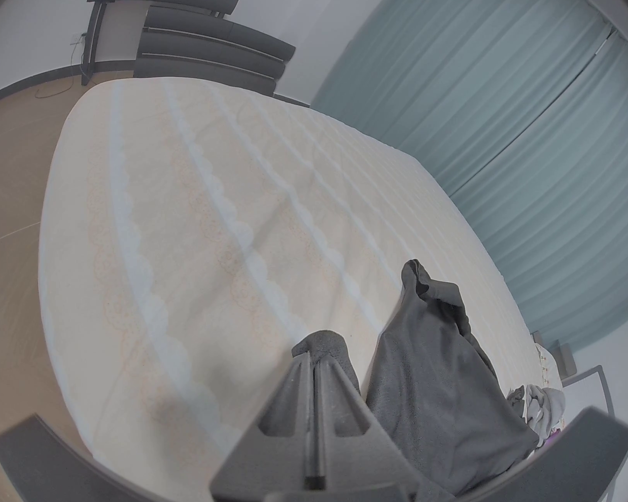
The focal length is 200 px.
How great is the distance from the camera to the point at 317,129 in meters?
0.393

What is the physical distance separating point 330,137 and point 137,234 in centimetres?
40.7

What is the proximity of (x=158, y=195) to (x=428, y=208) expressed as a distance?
2.017 feet

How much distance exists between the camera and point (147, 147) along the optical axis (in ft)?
0.473

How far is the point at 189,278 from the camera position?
0.114m

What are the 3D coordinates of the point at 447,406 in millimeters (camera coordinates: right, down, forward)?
(141, 163, 150)

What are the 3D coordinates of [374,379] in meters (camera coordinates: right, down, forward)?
(0.047, 0.100, 0.135)

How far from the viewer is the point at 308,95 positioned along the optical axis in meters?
1.779

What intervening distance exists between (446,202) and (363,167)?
69.3cm

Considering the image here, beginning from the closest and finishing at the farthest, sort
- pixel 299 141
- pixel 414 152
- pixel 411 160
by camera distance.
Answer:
pixel 299 141 < pixel 411 160 < pixel 414 152

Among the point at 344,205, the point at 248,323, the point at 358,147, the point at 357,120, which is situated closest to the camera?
the point at 248,323

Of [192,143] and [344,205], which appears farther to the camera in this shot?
[344,205]

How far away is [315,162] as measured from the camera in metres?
0.293

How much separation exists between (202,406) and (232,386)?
0.066 ft

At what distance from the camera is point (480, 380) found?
0.197 meters

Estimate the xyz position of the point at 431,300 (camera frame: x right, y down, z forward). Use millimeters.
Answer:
(142, 59, 216)

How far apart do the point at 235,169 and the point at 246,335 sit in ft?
0.528

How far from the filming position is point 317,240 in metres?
0.195

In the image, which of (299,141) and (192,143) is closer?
(192,143)

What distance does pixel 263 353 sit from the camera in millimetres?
114

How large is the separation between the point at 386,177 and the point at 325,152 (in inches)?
7.47

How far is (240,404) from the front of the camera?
90 millimetres

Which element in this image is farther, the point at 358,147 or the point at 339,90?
the point at 339,90
